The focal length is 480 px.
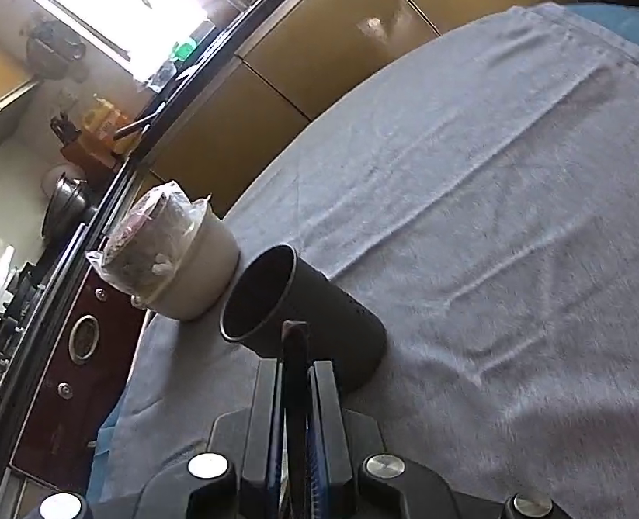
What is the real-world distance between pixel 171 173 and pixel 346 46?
61.0 cm

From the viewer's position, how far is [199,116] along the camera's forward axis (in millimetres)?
1230

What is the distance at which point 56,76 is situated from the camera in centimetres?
159.5

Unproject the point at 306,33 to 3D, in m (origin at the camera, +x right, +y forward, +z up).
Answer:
(-0.028, 1.125, 0.577)

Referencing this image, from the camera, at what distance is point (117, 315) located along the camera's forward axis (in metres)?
0.892

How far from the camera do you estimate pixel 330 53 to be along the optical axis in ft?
3.808

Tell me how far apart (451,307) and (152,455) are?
1.331ft

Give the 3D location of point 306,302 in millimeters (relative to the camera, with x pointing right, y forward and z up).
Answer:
(-9, 316, -29)

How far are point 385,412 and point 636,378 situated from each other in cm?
17.3

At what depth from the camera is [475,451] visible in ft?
0.821

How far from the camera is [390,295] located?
389 millimetres

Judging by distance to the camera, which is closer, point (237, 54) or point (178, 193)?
point (178, 193)

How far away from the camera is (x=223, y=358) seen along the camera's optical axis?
0.539 meters

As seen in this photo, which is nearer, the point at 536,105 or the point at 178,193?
the point at 536,105

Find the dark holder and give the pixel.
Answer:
(303, 313)

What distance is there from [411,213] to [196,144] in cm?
98.5

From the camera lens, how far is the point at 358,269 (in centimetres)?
44.4
